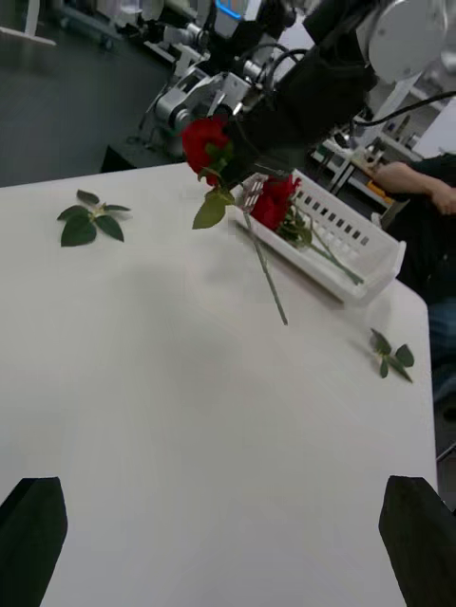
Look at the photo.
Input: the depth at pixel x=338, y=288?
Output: I'd estimate 72.7 centimetres.
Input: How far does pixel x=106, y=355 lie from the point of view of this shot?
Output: That's 39.9 centimetres.
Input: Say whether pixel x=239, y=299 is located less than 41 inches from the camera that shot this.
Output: Yes
